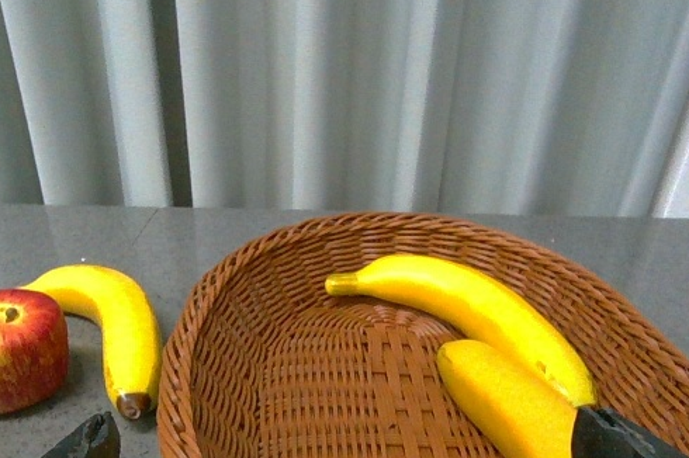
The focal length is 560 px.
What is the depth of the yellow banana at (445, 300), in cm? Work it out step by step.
Real size ~ 15.8 cm
Edge pixels: (367, 265), (583, 363)
Apparent size = sqrt((583 - 367)**2 + (363 - 265)**2) = 237 px
Depth = focal length * real size / apparent size = 560 * 15.8 / 237 = 37.3 cm
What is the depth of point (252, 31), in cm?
58.1
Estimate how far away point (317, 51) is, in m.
0.555
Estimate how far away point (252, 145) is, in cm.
64.6
